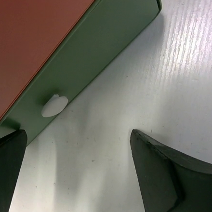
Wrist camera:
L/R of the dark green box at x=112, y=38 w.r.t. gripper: right
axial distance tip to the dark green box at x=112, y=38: 3.0 centimetres
